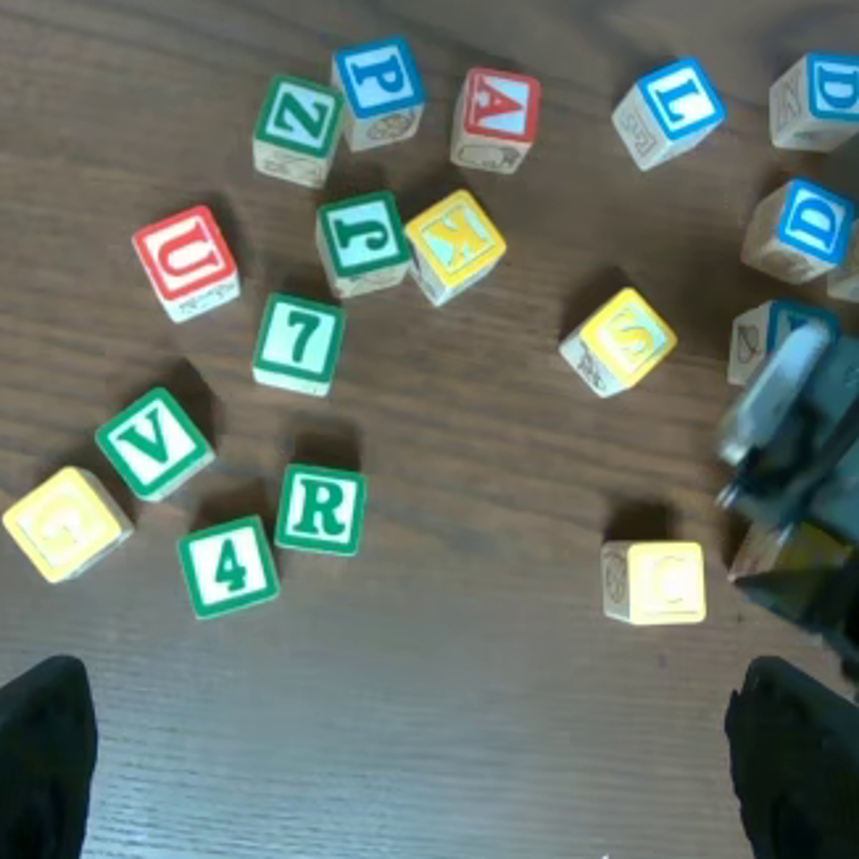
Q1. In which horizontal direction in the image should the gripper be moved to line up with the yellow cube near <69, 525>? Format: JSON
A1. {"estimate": "left"}

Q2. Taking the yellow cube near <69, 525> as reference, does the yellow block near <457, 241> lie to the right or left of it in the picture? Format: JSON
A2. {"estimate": "right"}

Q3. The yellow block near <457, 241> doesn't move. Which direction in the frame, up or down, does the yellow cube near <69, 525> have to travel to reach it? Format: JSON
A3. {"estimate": "up"}

